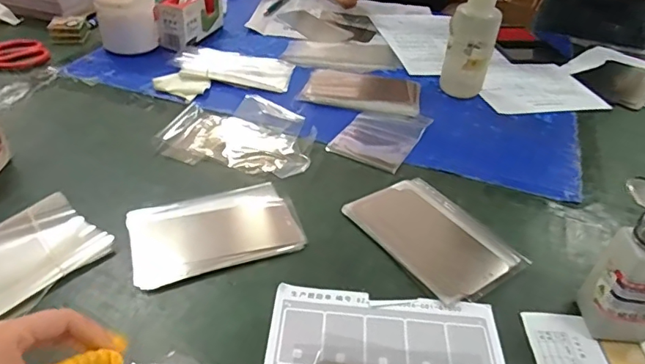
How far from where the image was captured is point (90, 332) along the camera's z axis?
0.358 meters

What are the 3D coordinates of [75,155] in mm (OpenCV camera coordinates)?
(-315, -34, 635)

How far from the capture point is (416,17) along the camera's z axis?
3.607 feet

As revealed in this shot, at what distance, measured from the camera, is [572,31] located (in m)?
1.136

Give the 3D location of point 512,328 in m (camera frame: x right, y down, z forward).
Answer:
(0.179, 0.137, 0.469)

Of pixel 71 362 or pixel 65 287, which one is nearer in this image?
pixel 71 362

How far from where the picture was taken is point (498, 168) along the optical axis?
2.189 feet

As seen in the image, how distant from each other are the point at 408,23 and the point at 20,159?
2.557ft

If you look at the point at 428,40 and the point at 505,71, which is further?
the point at 428,40

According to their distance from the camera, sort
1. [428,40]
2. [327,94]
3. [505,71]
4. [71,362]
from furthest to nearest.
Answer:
[428,40] > [505,71] > [327,94] > [71,362]

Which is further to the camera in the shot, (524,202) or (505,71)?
(505,71)

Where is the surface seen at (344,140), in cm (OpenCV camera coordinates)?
(3.1, -5.8, 69.5)

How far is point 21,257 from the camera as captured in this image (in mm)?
493

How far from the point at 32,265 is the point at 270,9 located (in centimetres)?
75.4

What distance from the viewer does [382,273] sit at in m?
0.510

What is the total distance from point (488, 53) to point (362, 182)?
322 mm

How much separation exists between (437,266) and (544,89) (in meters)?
0.494

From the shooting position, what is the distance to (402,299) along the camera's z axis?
486mm

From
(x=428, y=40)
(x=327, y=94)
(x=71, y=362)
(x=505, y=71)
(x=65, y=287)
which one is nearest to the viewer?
(x=71, y=362)

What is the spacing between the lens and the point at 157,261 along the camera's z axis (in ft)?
1.625

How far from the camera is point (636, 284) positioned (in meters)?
0.421

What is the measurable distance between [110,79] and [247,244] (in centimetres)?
44.2

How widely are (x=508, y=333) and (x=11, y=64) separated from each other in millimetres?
831
